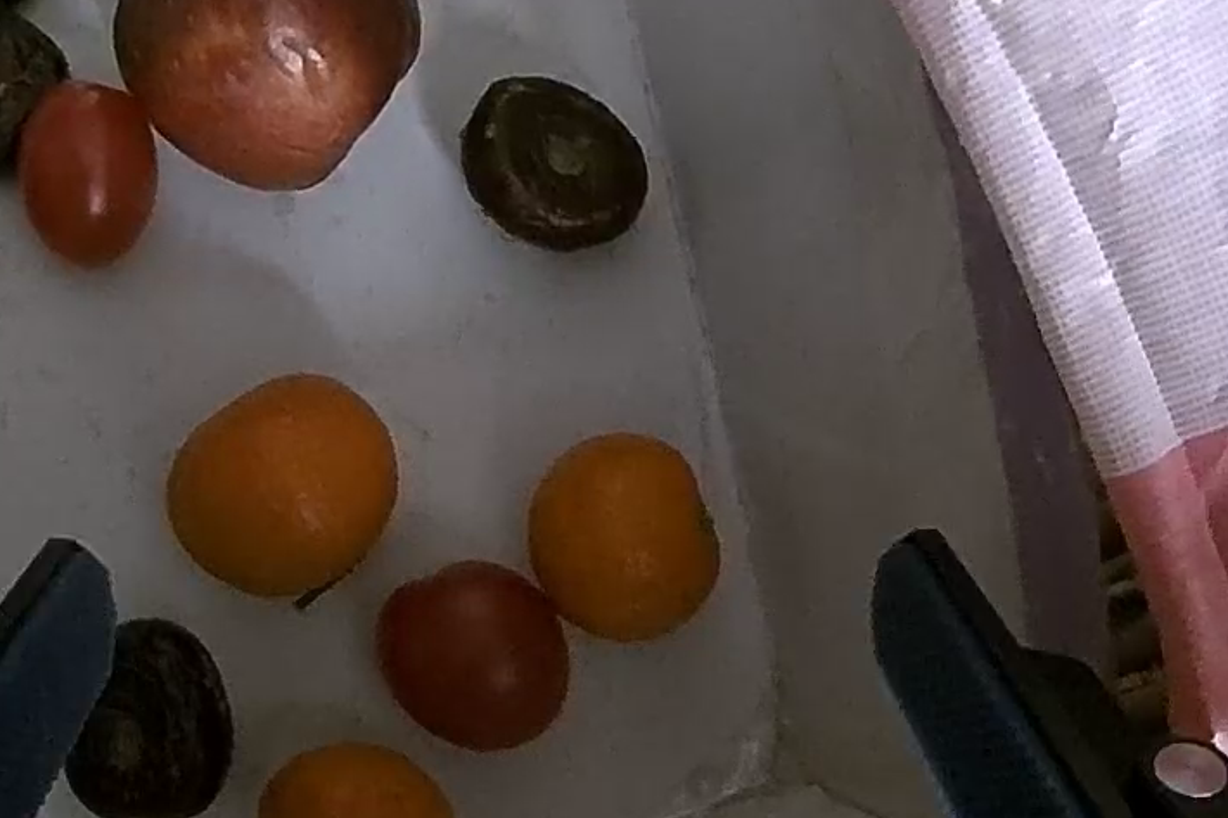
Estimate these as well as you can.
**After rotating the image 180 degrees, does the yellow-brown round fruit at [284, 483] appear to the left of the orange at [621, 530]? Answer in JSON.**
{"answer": "no"}

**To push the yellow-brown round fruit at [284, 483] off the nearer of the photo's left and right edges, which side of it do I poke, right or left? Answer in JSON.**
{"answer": "right"}

